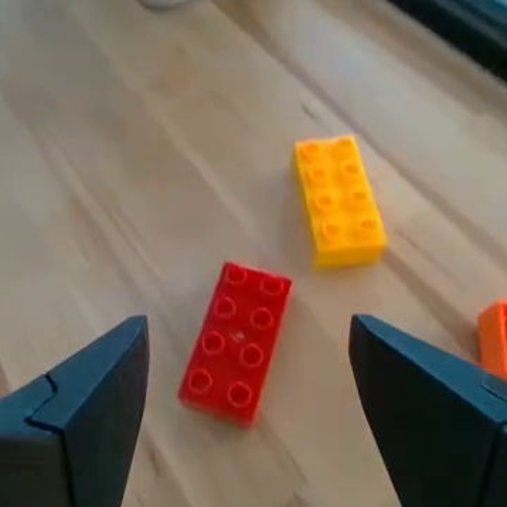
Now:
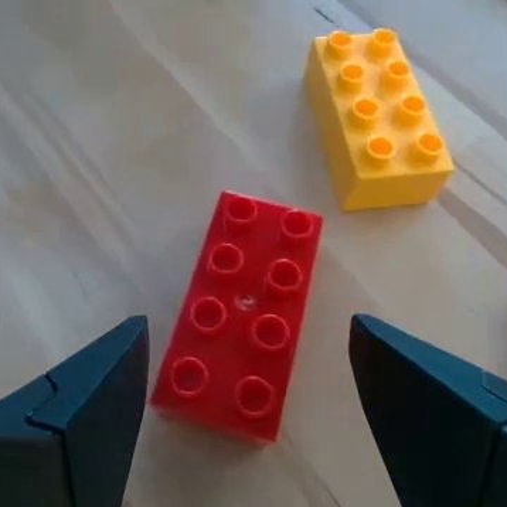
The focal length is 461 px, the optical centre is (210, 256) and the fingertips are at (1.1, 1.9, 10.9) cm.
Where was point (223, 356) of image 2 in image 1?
[221, 369]
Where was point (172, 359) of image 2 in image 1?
[190, 370]
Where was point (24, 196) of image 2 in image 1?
[94, 258]
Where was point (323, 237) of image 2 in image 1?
[291, 292]
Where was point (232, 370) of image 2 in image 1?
[227, 378]
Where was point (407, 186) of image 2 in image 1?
[352, 254]
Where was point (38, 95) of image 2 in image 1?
[102, 183]
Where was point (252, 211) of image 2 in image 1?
[243, 277]
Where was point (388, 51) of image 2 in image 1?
[347, 155]
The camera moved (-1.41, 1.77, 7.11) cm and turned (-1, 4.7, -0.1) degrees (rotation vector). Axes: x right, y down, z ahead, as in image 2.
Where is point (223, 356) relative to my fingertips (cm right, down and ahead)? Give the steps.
Same point in image 1: (221, 369)
Lens distortion: small
With the camera's turn undone = (221, 369) rotated by (1, -4.7, 0.1) degrees = (183, 361)
Disparity in x = 183 - 223 = -40 px
Pixels from centre = 183 - 210 = -27 px
Depth = (focal length × move right - pixels from centre × move ahead) / disparity = (461 × (-1.41) - (-27) × 7.11) / (-40) = (-650.01 - (-191.97)) / (-40) = -458.04 / (-40) = 11.5 cm
Right of the camera = (x - centre x) × depth / focal length = (223 - 210) × 11.5 / 461 = 0.3 cm
Down from the camera = (y - centre y) × depth / focal length = (356 - 256) × 11.5 / 461 = 2.5 cm
Offset = (right, down, depth) - fingertips = (0.3, 2.5, 11.5) - (1.1, 1.9, 10.9) = (-0.8, 0.6, 0.6) cm
Between the fingers? yes
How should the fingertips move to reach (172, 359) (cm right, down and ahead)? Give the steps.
Same point in image 1: (190, 370)
Lens distortion: small
With the camera's turn undone = (190, 370) rotated by (1, -4.7, 0.1) degrees = (152, 362)
Disparity in x = 152 - 172 = -20 px
Pixels from centre = 152 - 210 = -58 px
Depth = (focal length × move right - pixels from centre × move ahead) / disparity = (461 × (-1.41) - (-58) × 7.11) / (-20) = (-650.01 - (-412.38)) / (-20) = -237.63 / (-20) = 11.9 cm
Right of the camera = (x - centre x) × depth / focal length = (172 - 210) × 11.9 / 461 = -1.0 cm
Down from the camera = (y - centre y) × depth / focal length = (359 - 256) × 11.9 / 461 = 2.7 cm
Offset = (right, down, depth) - fingertips = (-1.0, 2.7, 11.9) - (1.1, 1.9, 10.9) = (-2.1, 0.8, 1.0) cm
Between the fingers? maybe
